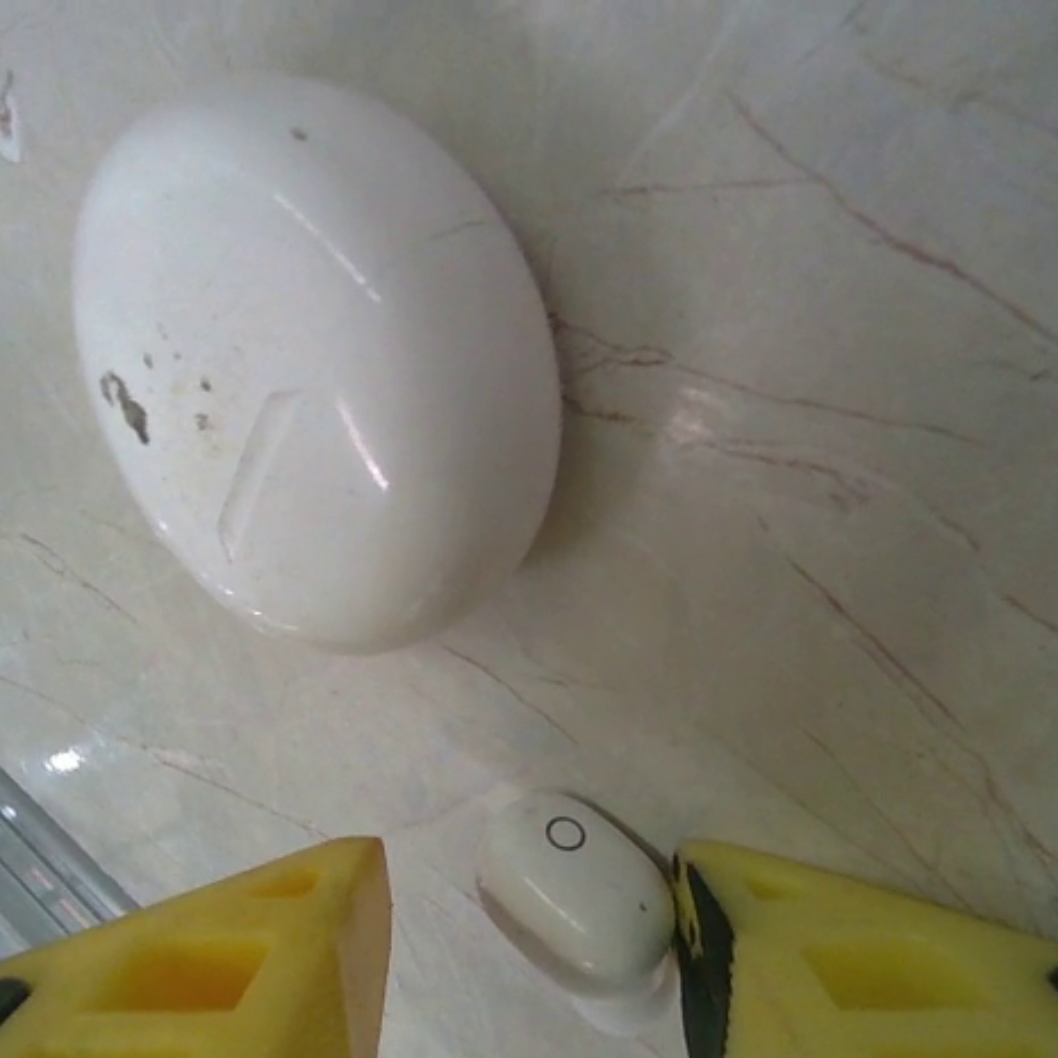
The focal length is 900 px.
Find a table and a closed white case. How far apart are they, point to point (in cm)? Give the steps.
Table: pixel (938, 456), depth ≈ 6.0 cm
Closed white case: pixel (319, 351), depth ≈ 6.3 cm
Gap across the image ≈ 4.3 cm
Depth gap = 6.3 - 6.0 = 0.3 cm
Straight-line distance = sqrt(gap across the image^2 + depth gap^2) = sqrt(4.3^2 + 0.3^2) = 4.3 cm
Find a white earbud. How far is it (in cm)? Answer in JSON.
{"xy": [574, 895], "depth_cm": 8.7}
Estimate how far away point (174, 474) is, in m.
0.078
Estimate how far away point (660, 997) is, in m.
0.092
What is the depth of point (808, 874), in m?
0.078
